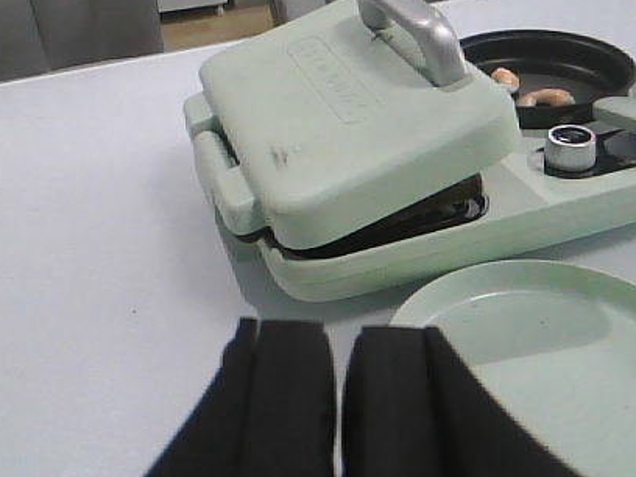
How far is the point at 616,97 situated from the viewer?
1.704 feet

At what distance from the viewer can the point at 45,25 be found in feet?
5.487

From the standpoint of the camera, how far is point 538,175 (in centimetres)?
50.6

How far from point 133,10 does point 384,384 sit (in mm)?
1698

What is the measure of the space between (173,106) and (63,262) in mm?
269

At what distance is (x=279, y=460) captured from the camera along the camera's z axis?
0.085 metres

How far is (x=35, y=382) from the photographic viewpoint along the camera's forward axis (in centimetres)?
47.2

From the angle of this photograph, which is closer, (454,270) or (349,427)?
(349,427)

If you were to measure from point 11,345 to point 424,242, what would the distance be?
26.9 centimetres

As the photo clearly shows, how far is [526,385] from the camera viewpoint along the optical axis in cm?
42.8

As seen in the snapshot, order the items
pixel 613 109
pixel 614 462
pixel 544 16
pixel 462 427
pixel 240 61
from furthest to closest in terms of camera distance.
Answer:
pixel 544 16 → pixel 240 61 → pixel 613 109 → pixel 614 462 → pixel 462 427

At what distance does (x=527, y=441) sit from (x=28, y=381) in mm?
440

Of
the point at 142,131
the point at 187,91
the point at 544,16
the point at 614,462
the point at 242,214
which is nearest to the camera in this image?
the point at 614,462

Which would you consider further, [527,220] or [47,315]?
[47,315]

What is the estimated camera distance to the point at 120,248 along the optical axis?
1.914 feet

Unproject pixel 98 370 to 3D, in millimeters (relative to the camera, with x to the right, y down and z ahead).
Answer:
(-132, 79, 476)

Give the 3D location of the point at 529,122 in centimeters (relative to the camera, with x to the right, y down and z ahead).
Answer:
(15.7, -8.6, 55.8)

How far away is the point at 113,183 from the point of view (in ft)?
2.192

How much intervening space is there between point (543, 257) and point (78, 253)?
0.339 metres

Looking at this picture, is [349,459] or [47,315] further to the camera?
[47,315]

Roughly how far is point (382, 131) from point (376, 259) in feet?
0.251

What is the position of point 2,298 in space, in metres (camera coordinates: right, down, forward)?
(-0.217, 0.041, 0.543)

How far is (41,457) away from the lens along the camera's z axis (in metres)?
0.424
